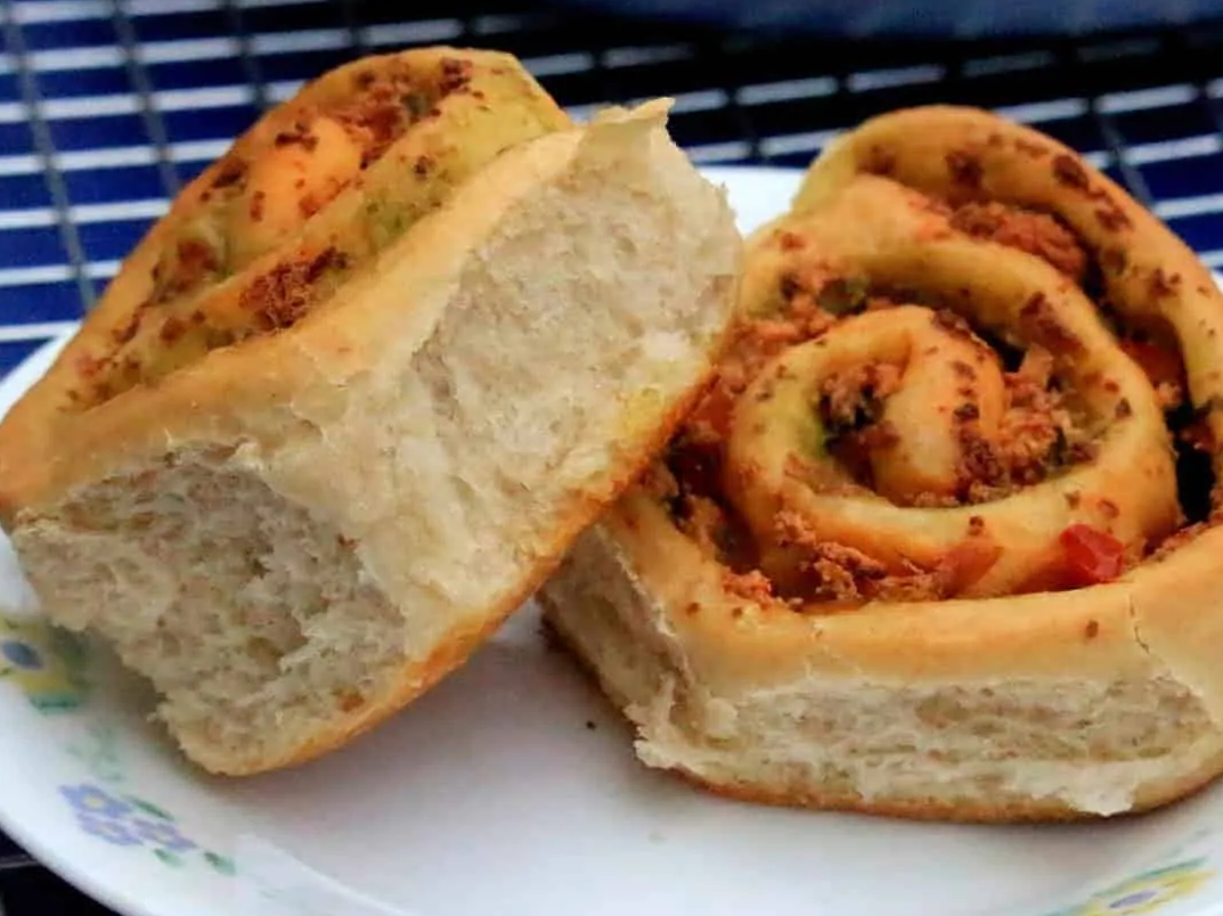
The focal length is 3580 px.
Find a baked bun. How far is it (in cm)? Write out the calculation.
Position in the image: (957, 506)
Edges: (673, 768), (1204, 271)
Apparent size = sqrt((1204 - 673)**2 + (768 - 271)**2) = 727 px
Physical size ~ 8.0 cm
Depth = focal length * physical size / apparent size = 3580 * 8.0 / 727 = 39.4 cm
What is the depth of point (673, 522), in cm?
39.7
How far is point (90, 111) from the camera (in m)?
0.530
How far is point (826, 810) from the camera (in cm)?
39.3
